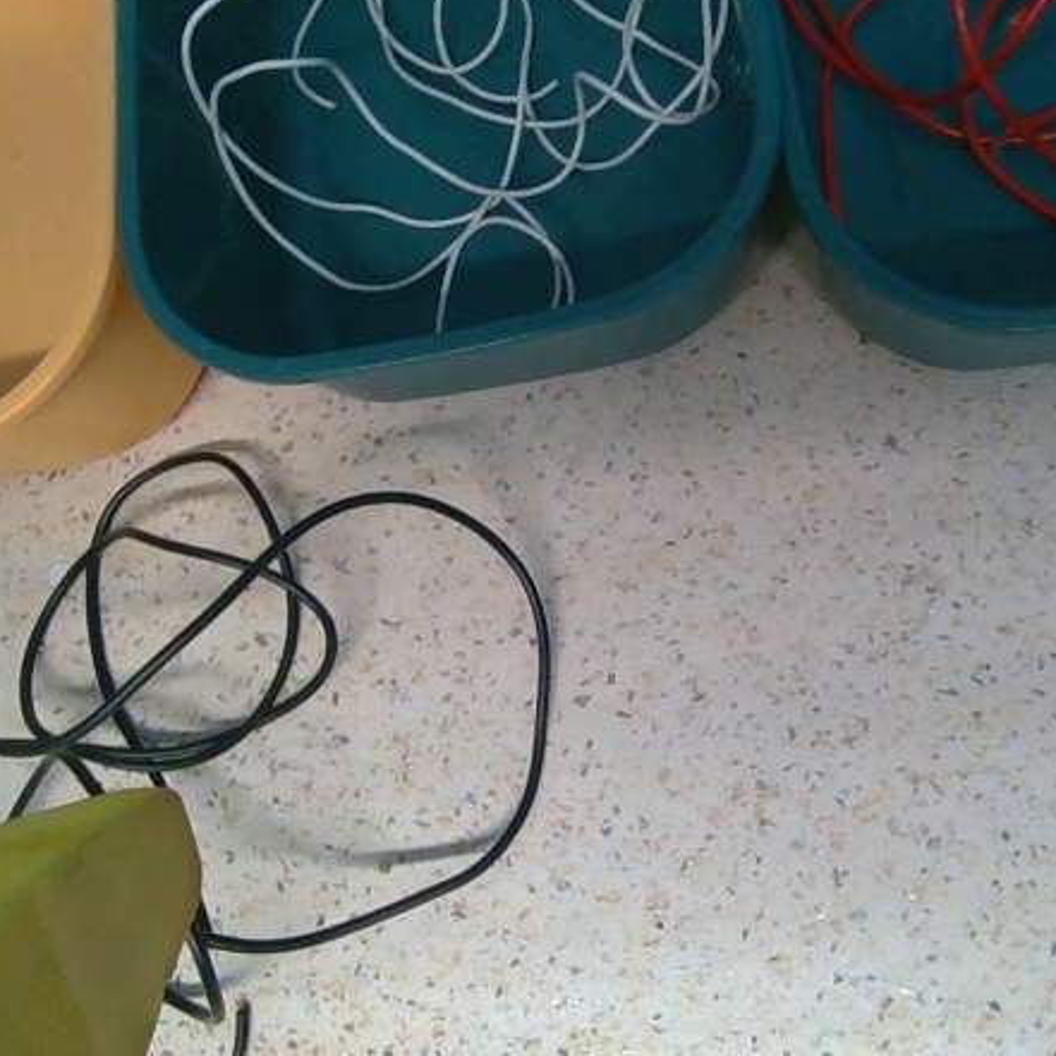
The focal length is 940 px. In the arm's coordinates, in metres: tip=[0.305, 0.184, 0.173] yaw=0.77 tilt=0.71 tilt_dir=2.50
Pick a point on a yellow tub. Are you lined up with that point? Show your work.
Yellow tub: pixel (15, 216)
Going straight down, the gripper lands at: (743, 766)
Gap right in the image ≈ -0.236 m
Gap up in the image ≈ 0.177 m
Image right, in the arm's axes = (cos(yaw), sin(yaw)) = (cos(0.77), sin(0.77)) = (0.718, 0.696)
Image up, in the arm's axes = (-sin(yaw), cos(yaw)) = (-0.696, 0.718)
Move = gap right × image right + gap up × image up = -0.236 × (0.718, 0.696) + 0.177 × (-0.696, 0.718) = (-0.293, -0.037) m
New position = tip + move = (0.305, 0.184) + (-0.293, -0.037) = (0.012, 0.147) m
Length of the move = √((-0.293)² + (-0.037)²) = 0.295 m
Lined up (within 0.02 m)? 0.295 ≥ 0.02, so no
